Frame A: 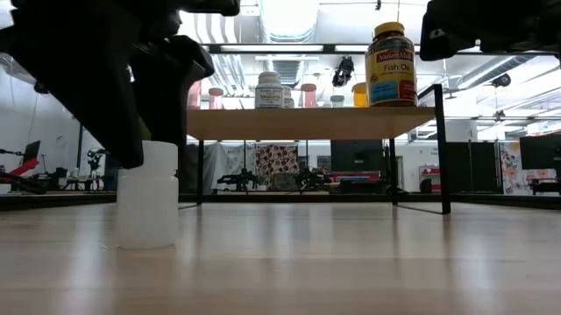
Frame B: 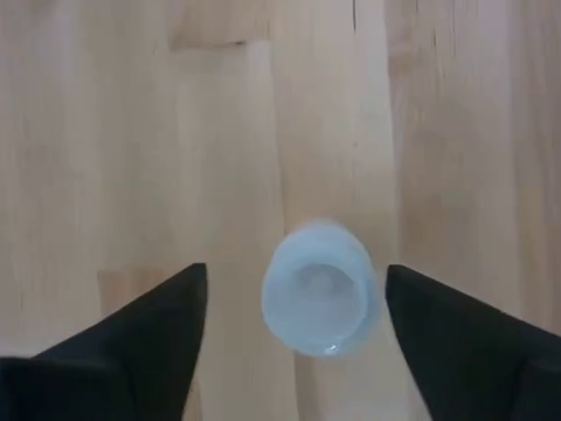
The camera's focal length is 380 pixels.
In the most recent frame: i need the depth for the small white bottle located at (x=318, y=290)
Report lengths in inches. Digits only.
3.5
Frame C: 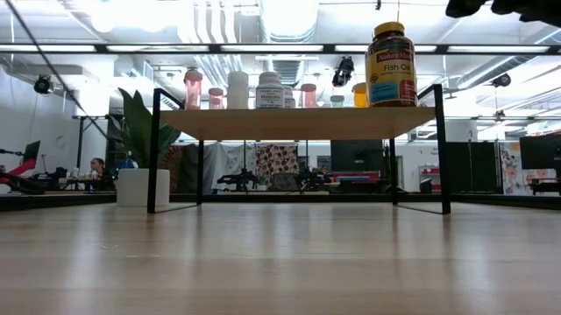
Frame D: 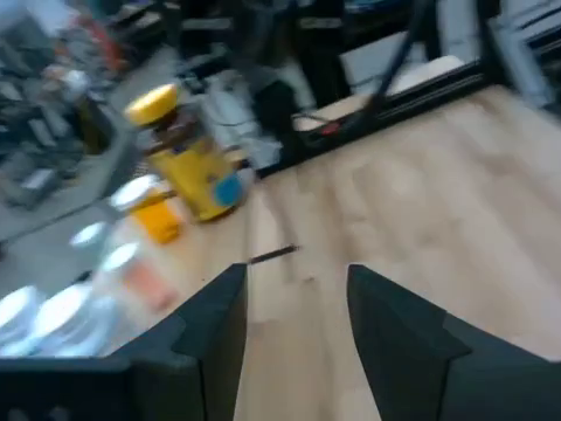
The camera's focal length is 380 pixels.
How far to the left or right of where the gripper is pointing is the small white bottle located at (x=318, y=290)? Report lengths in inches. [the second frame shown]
right: 0.1
